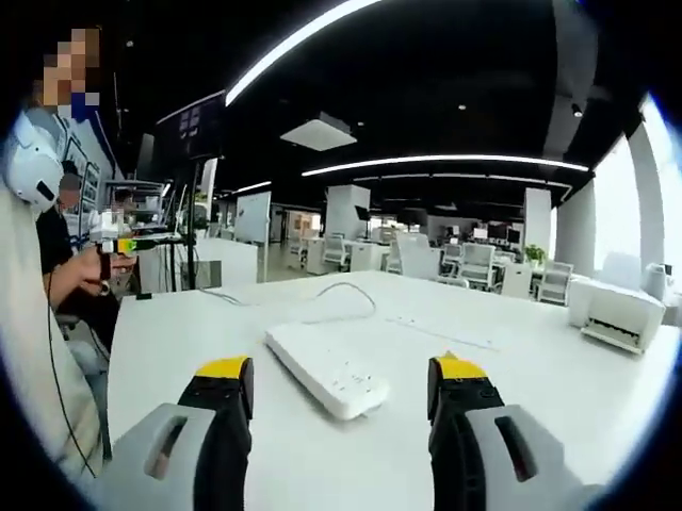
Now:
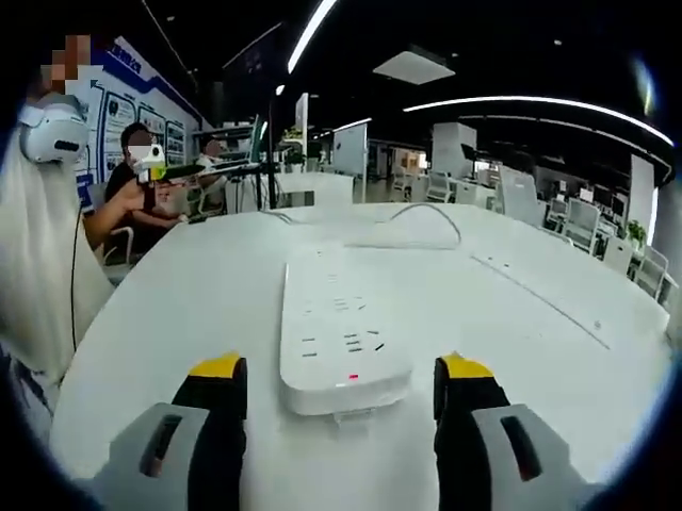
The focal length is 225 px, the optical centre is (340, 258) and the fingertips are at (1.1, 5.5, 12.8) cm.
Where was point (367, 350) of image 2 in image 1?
[364, 379]
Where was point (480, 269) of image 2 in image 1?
[395, 328]
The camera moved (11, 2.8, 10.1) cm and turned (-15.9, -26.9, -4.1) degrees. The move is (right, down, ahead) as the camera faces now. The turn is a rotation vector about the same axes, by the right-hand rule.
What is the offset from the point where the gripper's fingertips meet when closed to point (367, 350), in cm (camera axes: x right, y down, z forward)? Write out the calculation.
In image 1: (364, 379)
Lens distortion: noticeable, but triangulation still works here
With the camera's turn undone = (364, 379) rotated by (15.9, 26.9, 4.1) degrees = (469, 324)
Disparity in x = 469 - 367 = 102 px
Pixels from centre = 469 - 340 = 129 px
Depth = (focal length * move right - pixels from centre * move ahead) / disparity = (225 * 11 - 129 * 10.1) / 102 = (2475 - 1302.9) / 102 = 1172.1 / 102 = 11.5 cm
Right of the camera: about 1.5 cm
Down from the camera: about 5.0 cm
Offset = (right, down, depth) - fingertips = (1.5, 5.0, 11.5) - (1.1, 5.5, 12.8) = (0.4, -0.5, -1.3) cm
Is that point where the fingertips would close? yes
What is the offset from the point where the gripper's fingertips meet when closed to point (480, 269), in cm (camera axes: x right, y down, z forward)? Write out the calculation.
In image 1: (395, 328)
Lens distortion: too large to triangulate
Estimated depth: about 29.2 cm
Right of the camera: about 21.0 cm
Down from the camera: about 1.6 cm
Offset = (right, down, depth) - fingertips = (21.0, 1.6, 29.2) - (1.1, 5.5, 12.8) = (19.9, -3.9, 16.4) cm
Is that point where the fingertips would close? no
